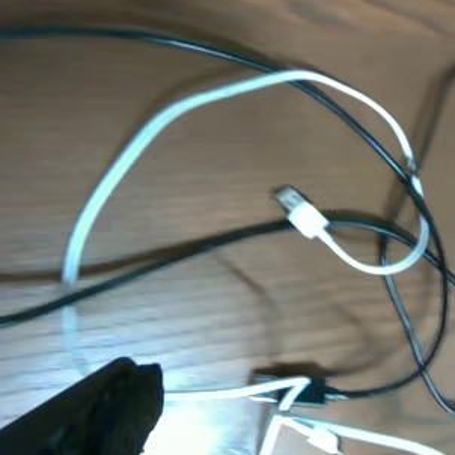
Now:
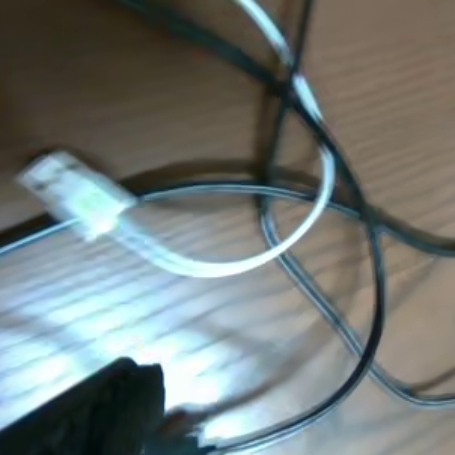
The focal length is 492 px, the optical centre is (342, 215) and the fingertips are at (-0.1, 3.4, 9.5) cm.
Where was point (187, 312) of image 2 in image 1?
[332, 300]
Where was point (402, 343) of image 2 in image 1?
[447, 365]
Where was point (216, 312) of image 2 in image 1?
[347, 305]
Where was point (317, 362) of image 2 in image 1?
[394, 359]
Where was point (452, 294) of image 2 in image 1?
out of view
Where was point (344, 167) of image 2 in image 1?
[433, 231]
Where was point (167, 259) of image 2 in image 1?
[343, 255]
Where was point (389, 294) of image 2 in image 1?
[444, 325]
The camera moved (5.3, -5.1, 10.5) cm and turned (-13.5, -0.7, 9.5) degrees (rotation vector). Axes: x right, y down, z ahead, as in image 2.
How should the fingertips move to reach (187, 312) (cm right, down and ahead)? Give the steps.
Same point in image 1: (332, 300)
Lens distortion: small
Corrected for the turn = (332, 300) rotated by (13.5, 0.7, -9.5) degrees = (343, 184)
Parallax in x = 343 - 187 = 156 px
Pixels from centre = 343 - 342 = 1 px
Depth = (focal length · move right - pixels from centre · move ahead) / parallax = (492 · 5.3 - 1 · 10.5) / 156 = (2607.6 - 10.5) / 156 = 2597.1 / 156 = 16.6 cm
Right of the camera = (x - centre x) · depth / focal length = (187 - 342) · 16.6 / 492 = -5.2 cm
Down from the camera = (y - centre y) · depth / focal length = (312 - 215) · 16.6 / 492 = 3.3 cm
Offset = (right, down, depth) - fingertips = (-5.2, 3.3, 16.6) - (-0.1, 3.4, 9.5) = (-5.1, -0.1, 7.1) cm
Between the fingers? no
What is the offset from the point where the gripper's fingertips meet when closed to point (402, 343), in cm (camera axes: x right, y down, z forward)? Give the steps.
Same point in image 1: (447, 365)
Lens distortion: small
Corrected for the turn = (447, 365) rotated by (13.5, 0.7, -9.5) degrees = (462, 227)
Parallax in y = 227 - 343 = -116 px
Pixels from centre = 227 - 215 = 12 px
Depth = (focal length · move down - pixels from centre · move ahead) / parallax = (492 · (-5.1) - 12 · 10.5) / (-116) = (-2509.2 - 126) / (-116) = -2635.2 / (-116) = 22.7 cm
Right of the camera = (x - centre x) · depth / focal length = (402 - 342) · 22.7 / 492 = 2.8 cm
Down from the camera = (y - centre y) · depth / focal length = (343 - 215) · 22.7 / 492 = 5.9 cm
Offset = (right, down, depth) - fingertips = (2.8, 5.9, 22.7) - (-0.1, 3.4, 9.5) = (2.9, 2.5, 13.2) cm
Between the fingers? no
